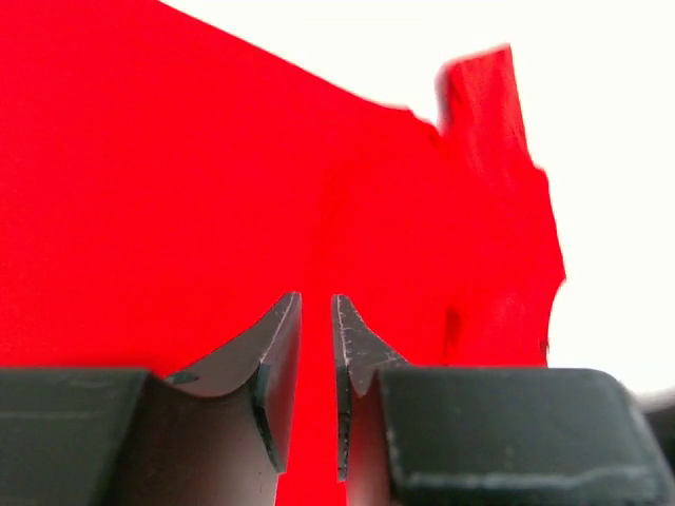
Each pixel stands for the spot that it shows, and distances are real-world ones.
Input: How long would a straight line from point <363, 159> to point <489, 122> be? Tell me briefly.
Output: It comes to 14 cm.
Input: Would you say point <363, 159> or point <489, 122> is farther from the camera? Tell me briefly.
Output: Point <489, 122> is farther.
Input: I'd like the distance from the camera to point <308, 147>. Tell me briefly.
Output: Maybe 27 cm.
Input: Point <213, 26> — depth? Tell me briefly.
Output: Around 23 cm.
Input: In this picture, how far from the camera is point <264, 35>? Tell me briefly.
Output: 26 cm.
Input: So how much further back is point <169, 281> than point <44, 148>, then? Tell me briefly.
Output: The gap is 3 cm.
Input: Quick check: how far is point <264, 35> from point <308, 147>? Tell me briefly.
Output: That's roughly 7 cm.
